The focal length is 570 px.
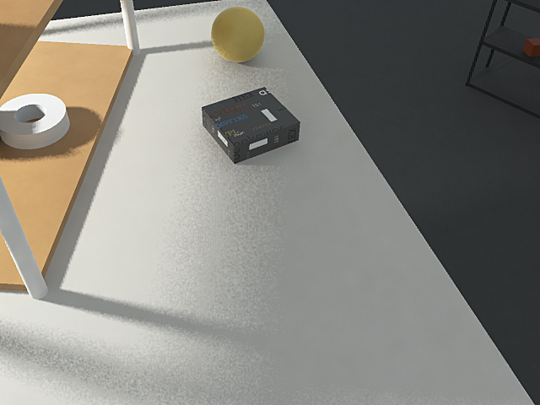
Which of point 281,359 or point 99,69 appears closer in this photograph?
point 281,359

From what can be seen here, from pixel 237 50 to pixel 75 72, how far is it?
19.6cm

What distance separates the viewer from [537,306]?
1.43 metres

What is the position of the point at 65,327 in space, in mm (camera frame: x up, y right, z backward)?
(-100, -163, -455)

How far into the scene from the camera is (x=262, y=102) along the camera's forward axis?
627 mm

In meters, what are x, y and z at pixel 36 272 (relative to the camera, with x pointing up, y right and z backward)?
(-0.055, -0.185, -0.454)

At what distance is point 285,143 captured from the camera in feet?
2.02

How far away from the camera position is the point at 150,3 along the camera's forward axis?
8.011ft

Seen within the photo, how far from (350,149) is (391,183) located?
1.14 meters

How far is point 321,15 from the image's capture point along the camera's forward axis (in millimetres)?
2421

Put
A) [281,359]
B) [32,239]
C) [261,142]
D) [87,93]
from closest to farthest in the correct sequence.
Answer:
[281,359] < [32,239] < [261,142] < [87,93]

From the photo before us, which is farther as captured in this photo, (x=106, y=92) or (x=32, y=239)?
(x=106, y=92)

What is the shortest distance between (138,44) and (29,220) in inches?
11.99

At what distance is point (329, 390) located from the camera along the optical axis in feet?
1.40

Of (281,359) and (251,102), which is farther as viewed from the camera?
(251,102)

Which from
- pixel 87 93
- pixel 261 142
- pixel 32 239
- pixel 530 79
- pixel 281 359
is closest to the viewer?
pixel 281 359

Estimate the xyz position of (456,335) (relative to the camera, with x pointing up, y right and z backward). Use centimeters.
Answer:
(-10.7, 15.0, -46.2)

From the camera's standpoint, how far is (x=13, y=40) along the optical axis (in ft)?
1.40

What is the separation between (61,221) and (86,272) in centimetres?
6.0

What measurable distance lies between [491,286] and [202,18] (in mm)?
1053

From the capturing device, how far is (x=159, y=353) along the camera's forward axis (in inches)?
17.41

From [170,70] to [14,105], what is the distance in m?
0.19

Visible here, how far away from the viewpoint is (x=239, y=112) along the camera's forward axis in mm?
613
